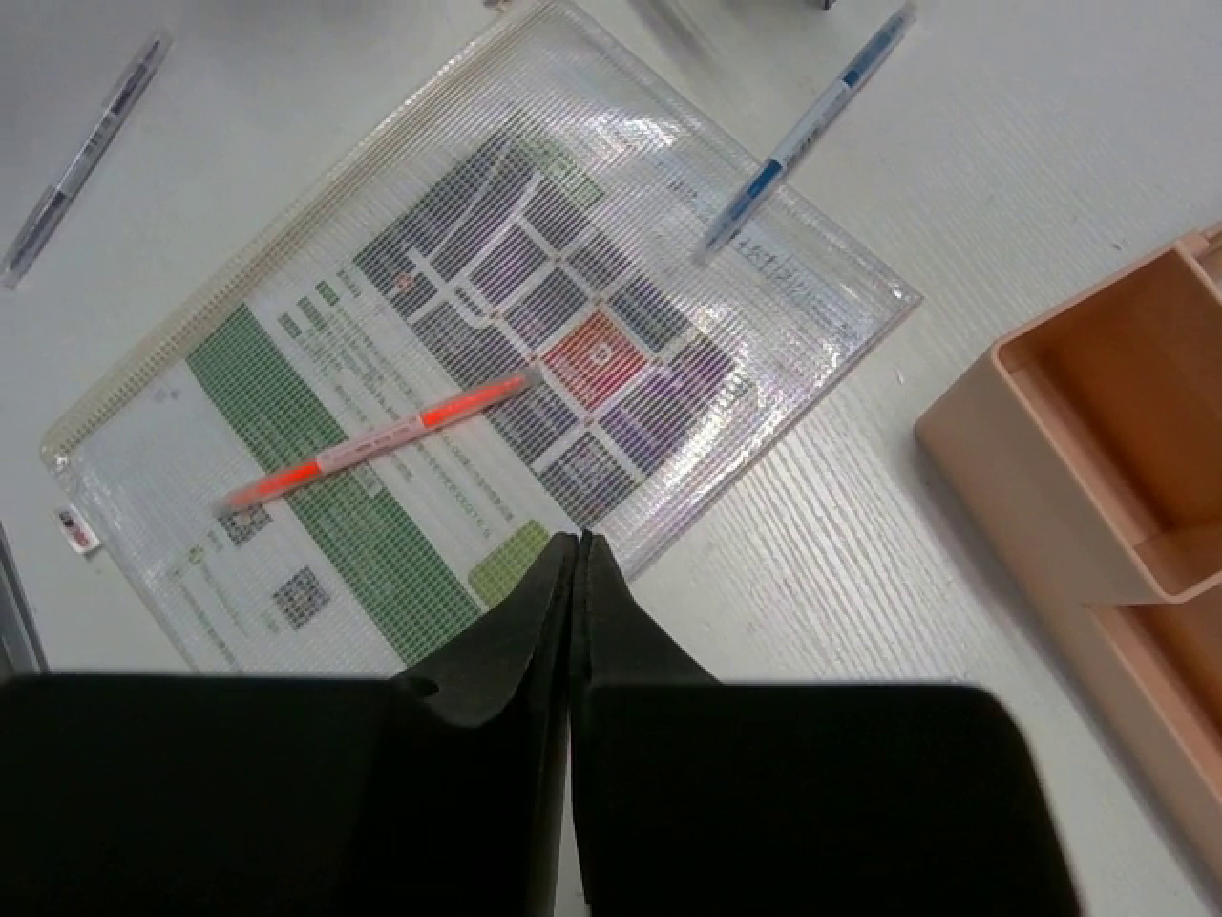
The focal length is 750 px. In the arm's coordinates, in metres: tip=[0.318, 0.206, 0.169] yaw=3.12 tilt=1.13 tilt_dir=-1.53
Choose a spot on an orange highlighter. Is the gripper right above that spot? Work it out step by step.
Orange highlighter: at (405, 430)
Going straight down, the gripper lands at: (642, 602)
Gap right in the picture ≈ -0.099 m
Gap up in the picture ≈ 0.071 m
Picture right, in the arm's axes = (cos(yaw), sin(yaw)) = (cos(3.12), sin(3.12)) = (-1.000, 0.022)
Picture up, in the arm's axes = (-sin(yaw), cos(yaw)) = (-0.022, -1.000)
Move = gap right × picture right + gap up × picture up = -0.099 × (-1.000, 0.022) + 0.071 × (-0.022, -1.000) = (0.097, -0.073) m
Goal = tip + move = (0.318, 0.206) + (0.097, -0.073) = (0.415, 0.133) m
Distance to move = √(0.097² + (-0.073)²) = 0.121 m
Lined up (within 0.02 m)? 0.121 ≥ 0.02, so no
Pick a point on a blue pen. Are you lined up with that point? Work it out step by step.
Blue pen: at (860, 71)
Going straight down, the gripper lands at: (642, 602)
Gap right in the picture ≈ 0.098 m
Gap up in the picture ≈ 0.230 m
Picture right, in the arm's axes = (cos(yaw), sin(yaw)) = (cos(3.12), sin(3.12)) = (-1.000, 0.022)
Picture up, in the arm's axes = (-sin(yaw), cos(yaw)) = (-0.022, -1.000)
Move = gap right × picture right + gap up × picture up = 0.098 × (-1.000, 0.022) + 0.230 × (-0.022, -1.000) = (-0.103, -0.228) m
Goal = tip + move = (0.318, 0.206) + (-0.103, -0.228) = (0.215, -0.022) m
Distance to move = √((-0.103)² + (-0.228)²) = 0.250 m
Lined up (within 0.02 m)? 0.250 ≥ 0.02, so no
